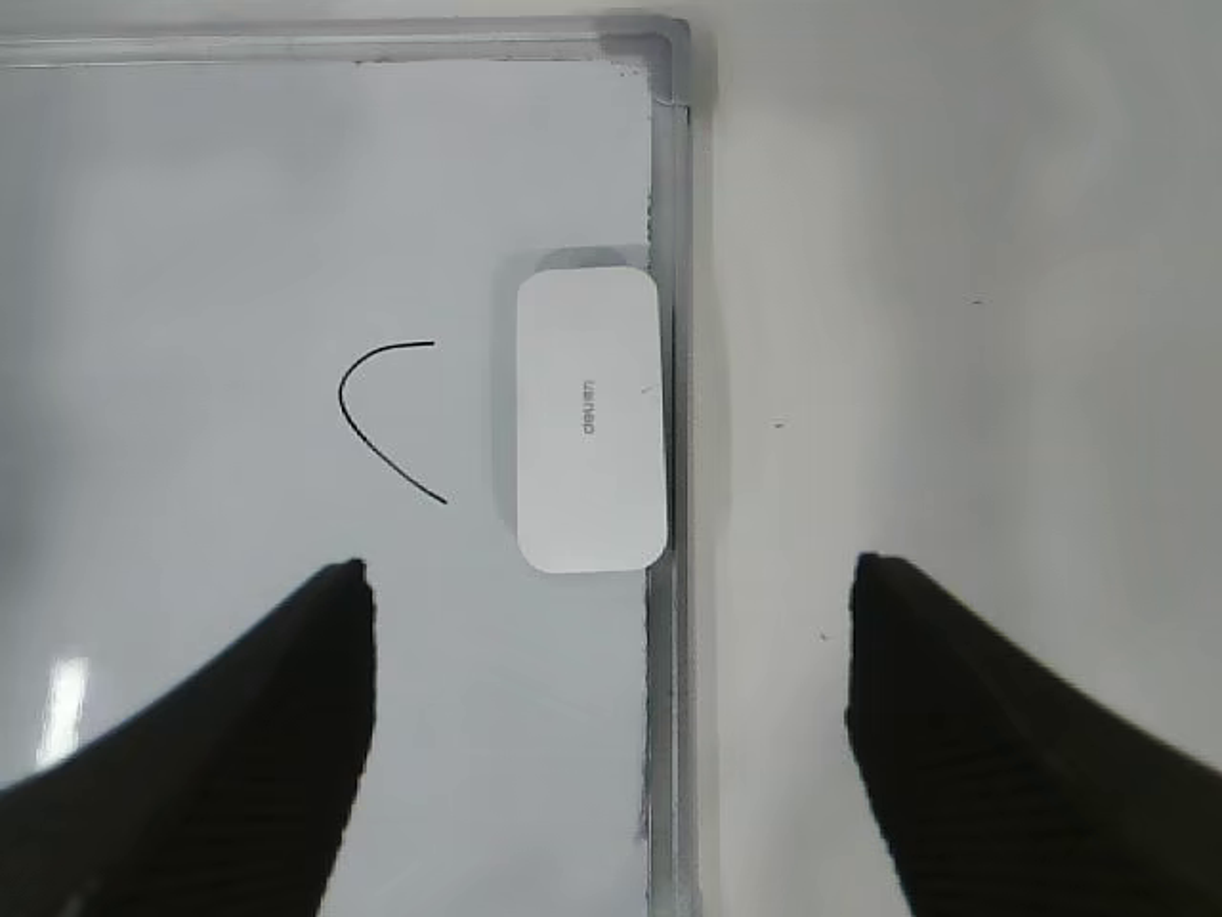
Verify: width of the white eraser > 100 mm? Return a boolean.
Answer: False
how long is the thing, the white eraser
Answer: Roughly 133 mm
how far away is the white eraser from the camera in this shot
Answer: Roughly 405 mm
